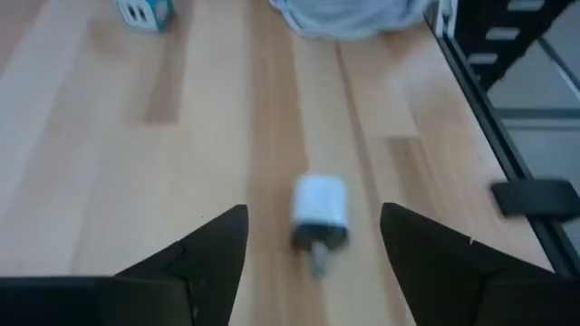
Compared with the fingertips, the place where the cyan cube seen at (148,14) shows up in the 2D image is higher.
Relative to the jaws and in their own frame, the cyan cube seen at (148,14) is 0.132 m to the left, 0.092 m up and 0.176 m forward.
